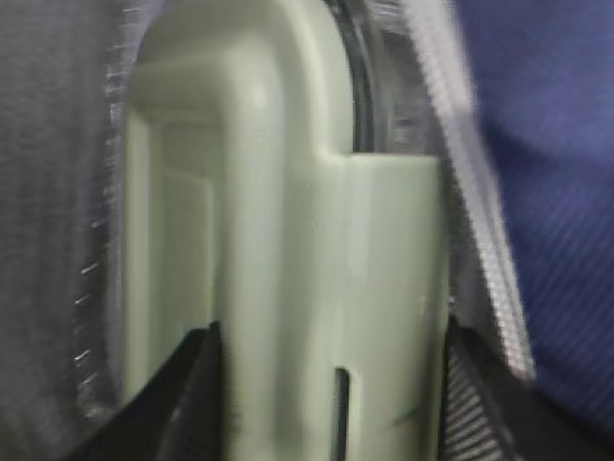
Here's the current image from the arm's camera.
Q: Estimate the true distance between point [486, 345] and point [267, 157].
Options: 0.4 inches | 1.9 inches | 0.9 inches
A: 1.9 inches
Q: Estimate the true distance between point [312, 122] and point [146, 460].
Options: 1.8 inches | 1.2 inches
A: 1.8 inches
Q: Estimate the true distance between point [473, 440] and point [242, 221].
Options: 0.9 inches | 1.8 inches
A: 1.8 inches
